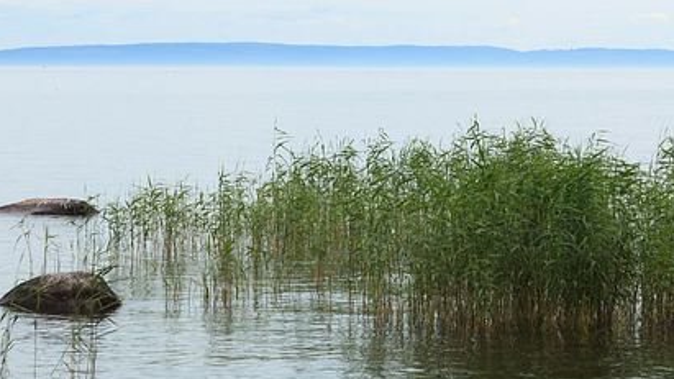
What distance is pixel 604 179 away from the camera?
2680cm

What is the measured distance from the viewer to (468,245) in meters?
26.3

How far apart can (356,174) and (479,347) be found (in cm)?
1531

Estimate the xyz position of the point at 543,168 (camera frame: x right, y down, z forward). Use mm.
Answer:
(3849, -395, 26861)

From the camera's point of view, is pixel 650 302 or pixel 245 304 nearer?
pixel 650 302

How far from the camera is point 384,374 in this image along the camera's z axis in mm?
24475

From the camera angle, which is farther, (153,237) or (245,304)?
(153,237)

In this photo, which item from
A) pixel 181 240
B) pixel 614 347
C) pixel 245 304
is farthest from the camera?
pixel 181 240

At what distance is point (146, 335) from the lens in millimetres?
28842

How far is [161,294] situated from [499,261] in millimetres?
10696

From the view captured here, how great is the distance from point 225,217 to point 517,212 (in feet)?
46.7

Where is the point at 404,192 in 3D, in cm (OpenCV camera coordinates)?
(146, 7, 3146)

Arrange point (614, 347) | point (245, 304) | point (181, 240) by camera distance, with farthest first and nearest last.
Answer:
1. point (181, 240)
2. point (245, 304)
3. point (614, 347)

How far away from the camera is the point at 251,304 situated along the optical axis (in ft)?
106

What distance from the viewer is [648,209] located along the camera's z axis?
91.0 feet

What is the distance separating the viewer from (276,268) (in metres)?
36.8

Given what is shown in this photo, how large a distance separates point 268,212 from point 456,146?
24.8ft

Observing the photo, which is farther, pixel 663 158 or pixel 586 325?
pixel 663 158

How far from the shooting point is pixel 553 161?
27.7m

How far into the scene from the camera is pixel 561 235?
26029 millimetres

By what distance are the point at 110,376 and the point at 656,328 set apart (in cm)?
1012

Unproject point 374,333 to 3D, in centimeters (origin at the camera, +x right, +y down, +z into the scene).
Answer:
(73, 277, 2790)

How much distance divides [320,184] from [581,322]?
1530cm
